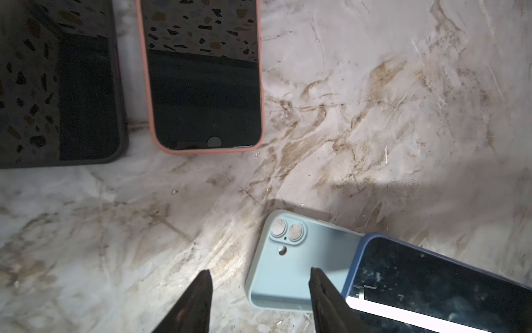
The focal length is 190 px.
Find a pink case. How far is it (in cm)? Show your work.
Pixel: (204, 75)
Endpoints: (147, 77), (261, 73)
Apparent size = √((261 − 147)² + (77 − 73)²) = 114 px
Physical size ≈ 7.1 cm
Distance = focal length × physical size / apparent size = 190 × 7.1 / 114 = 11.8 cm
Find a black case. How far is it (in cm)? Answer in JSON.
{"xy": [58, 86], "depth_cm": 9.7}
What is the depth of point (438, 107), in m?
0.223
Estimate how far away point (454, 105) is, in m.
0.233
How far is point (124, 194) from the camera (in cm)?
11.8
